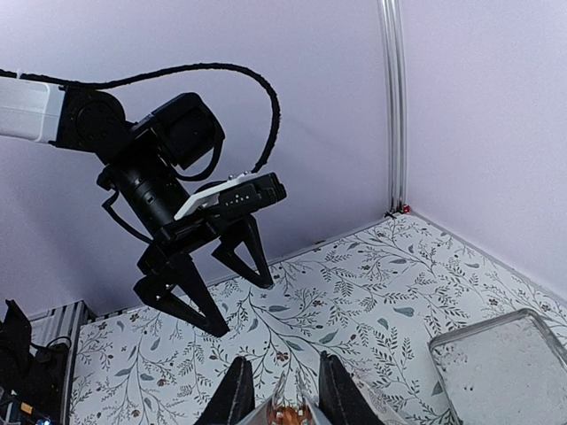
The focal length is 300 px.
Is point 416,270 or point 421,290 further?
point 416,270

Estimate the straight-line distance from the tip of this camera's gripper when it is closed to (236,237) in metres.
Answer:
0.237

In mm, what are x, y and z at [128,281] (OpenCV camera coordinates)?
(-301, 136, 520)

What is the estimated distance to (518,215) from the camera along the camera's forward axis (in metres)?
0.399

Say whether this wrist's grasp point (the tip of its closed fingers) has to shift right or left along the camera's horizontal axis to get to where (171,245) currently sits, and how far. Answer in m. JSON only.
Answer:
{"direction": "left", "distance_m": 0.095}

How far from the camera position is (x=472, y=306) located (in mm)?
368

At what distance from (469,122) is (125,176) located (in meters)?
0.526

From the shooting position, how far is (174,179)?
28.2 cm

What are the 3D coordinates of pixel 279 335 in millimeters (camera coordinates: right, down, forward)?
(-7, 171, 392)

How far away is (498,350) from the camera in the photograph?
0.953 ft

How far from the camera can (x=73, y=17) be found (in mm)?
316

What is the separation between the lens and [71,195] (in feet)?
1.390

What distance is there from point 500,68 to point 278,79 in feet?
1.232

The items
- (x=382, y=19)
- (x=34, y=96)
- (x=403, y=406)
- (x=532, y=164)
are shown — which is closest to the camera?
(x=34, y=96)

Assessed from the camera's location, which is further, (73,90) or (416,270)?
(416,270)

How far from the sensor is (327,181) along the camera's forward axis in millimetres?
606

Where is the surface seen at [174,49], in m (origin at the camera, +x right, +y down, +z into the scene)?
(-0.174, -0.254, 0.406)

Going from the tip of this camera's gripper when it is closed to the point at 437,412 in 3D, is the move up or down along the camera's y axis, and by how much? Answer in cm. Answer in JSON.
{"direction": "down", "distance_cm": 16.6}

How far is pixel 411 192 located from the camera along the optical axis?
25.66 inches

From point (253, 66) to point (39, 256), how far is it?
522 mm

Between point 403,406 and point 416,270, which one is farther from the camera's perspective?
point 416,270

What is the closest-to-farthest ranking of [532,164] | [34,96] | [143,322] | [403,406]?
1. [34,96]
2. [403,406]
3. [532,164]
4. [143,322]

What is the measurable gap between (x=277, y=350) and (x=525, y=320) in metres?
0.357

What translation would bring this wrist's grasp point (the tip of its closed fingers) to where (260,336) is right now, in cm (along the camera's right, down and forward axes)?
(-3.4, 12.1, 30.1)

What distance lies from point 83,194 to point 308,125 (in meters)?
0.421

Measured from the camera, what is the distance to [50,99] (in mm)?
199

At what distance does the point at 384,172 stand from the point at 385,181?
0.083 ft
